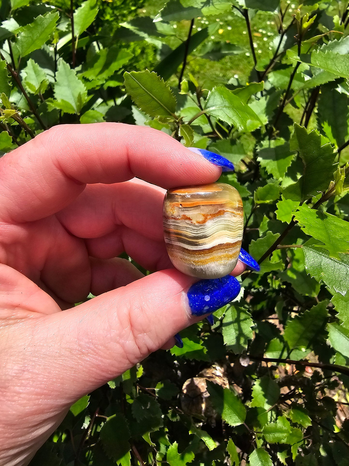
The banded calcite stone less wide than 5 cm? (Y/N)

Y

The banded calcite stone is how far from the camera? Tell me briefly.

About 16.0 cm.

